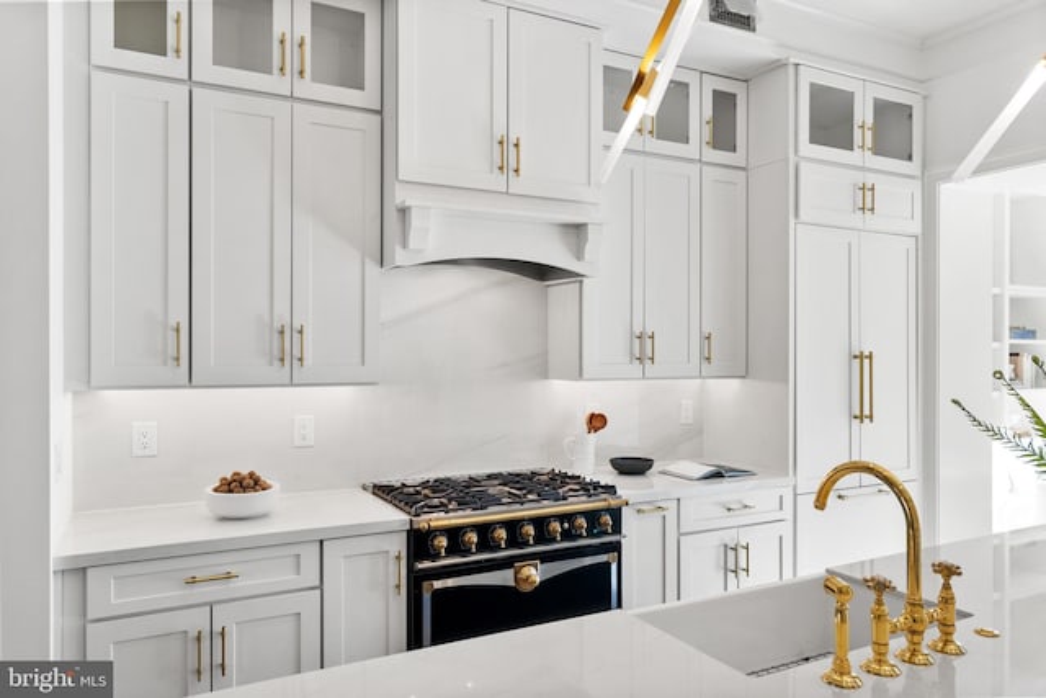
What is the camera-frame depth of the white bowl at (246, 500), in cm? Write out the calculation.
Edge pixels: (206, 503), (277, 501)
Real size parallel to the image plane ~ 21.9 cm
Size in pixels = sqrt((277 - 206)**2 + (503 - 501)**2) = 71 px
Focal length ~ 760 px
Distance from the camera = focal length * real size / size in pixels = 760 * 21.9 / 71 = 234.4 cm
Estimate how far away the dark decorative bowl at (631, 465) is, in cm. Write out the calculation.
Edge pixels: (609, 462), (654, 462)
Real size parallel to the image plane ~ 18.8 cm
Size in pixels = 654 - 609 = 45 px
Distance from the camera = focal length * real size / size in pixels = 760 * 18.8 / 45 = 317.5 cm
